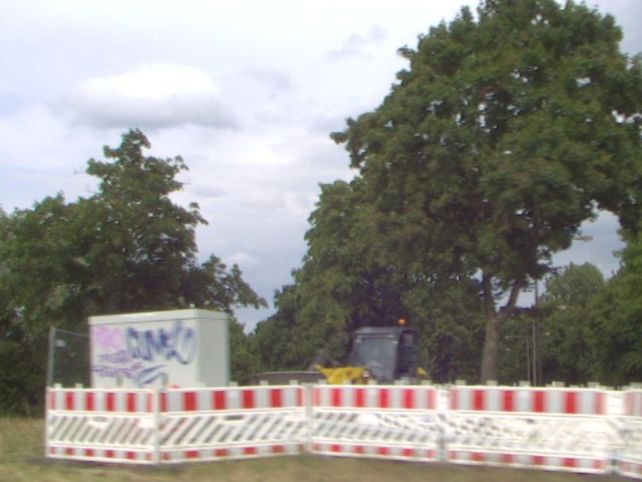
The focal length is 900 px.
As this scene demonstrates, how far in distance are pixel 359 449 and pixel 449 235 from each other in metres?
18.0

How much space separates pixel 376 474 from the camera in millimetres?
10614

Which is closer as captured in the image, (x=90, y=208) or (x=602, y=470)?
(x=602, y=470)

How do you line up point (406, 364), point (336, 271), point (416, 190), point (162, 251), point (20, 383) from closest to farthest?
1. point (406, 364)
2. point (416, 190)
3. point (162, 251)
4. point (20, 383)
5. point (336, 271)

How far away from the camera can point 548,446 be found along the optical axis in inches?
511

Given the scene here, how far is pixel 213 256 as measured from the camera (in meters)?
37.4

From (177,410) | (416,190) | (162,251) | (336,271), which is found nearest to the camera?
(177,410)

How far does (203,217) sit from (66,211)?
5.13 m

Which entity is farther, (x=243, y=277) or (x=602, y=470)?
(x=243, y=277)

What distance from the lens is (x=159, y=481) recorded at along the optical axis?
10761 mm

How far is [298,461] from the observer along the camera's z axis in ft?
38.2

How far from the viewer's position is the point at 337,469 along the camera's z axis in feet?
37.4

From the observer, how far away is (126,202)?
32.3 meters

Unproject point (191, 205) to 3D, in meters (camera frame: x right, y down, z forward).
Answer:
(-4.95, -1.25, 35.68)

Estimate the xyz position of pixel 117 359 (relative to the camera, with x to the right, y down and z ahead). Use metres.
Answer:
(-2.91, 1.65, 13.03)

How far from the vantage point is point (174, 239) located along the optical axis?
3408 cm

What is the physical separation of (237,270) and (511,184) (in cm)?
1535

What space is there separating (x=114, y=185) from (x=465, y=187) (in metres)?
12.0

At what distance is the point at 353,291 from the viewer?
173ft

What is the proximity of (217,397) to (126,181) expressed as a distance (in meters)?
24.9

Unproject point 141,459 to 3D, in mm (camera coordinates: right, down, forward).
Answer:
(-2361, 2758, 11764)

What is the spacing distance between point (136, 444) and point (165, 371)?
1.12 meters

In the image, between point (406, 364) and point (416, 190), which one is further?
point (416, 190)
